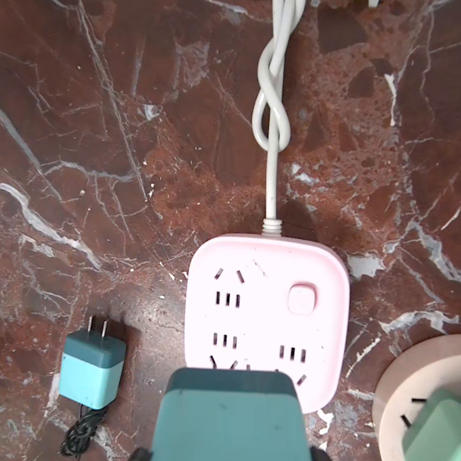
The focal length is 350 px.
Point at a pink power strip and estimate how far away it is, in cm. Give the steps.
Position in the image: (269, 288)
Opposite edges: (185, 312), (345, 331)
Size in the image = sqrt((345 - 185)^2 + (331 - 312)^2) = 161 px
True size: about 9.7 cm
Depth = focal length * true size / size in the image = 350 * 9.7 / 161 = 21.1 cm
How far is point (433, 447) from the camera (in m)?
0.161
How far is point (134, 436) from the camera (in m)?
0.286
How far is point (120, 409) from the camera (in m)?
0.286
